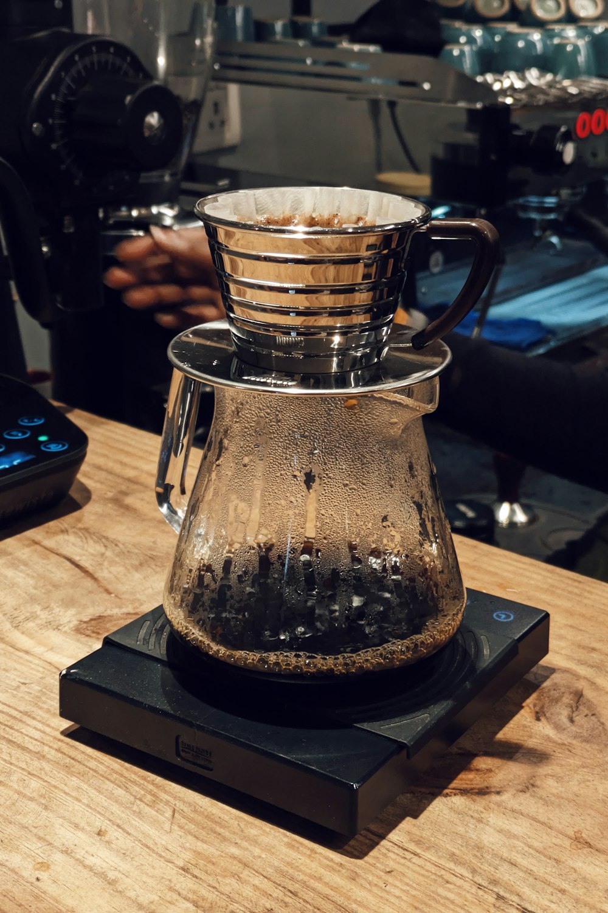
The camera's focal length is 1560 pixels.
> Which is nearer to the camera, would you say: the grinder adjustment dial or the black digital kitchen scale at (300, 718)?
the black digital kitchen scale
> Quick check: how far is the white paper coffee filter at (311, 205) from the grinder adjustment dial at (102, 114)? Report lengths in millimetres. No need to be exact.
~361mm
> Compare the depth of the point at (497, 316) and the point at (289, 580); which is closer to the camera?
the point at (289, 580)
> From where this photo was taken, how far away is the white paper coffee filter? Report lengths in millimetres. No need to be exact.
~691mm
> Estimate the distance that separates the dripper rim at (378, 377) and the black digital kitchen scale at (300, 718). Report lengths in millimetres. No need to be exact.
~149mm
